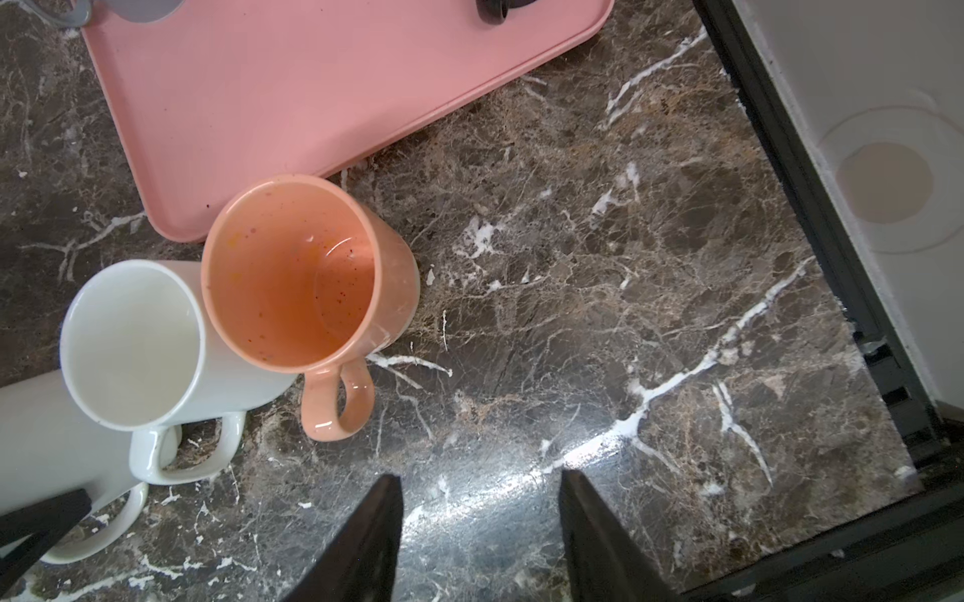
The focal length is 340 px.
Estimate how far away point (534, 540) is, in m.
0.23
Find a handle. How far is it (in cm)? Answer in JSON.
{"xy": [326, 427], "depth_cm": 16.2}
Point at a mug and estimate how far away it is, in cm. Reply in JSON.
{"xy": [152, 370], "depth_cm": 20.2}
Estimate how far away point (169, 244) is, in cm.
26.5
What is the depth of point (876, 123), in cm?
23.7
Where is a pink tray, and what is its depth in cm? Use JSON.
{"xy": [249, 91], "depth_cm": 26.4}
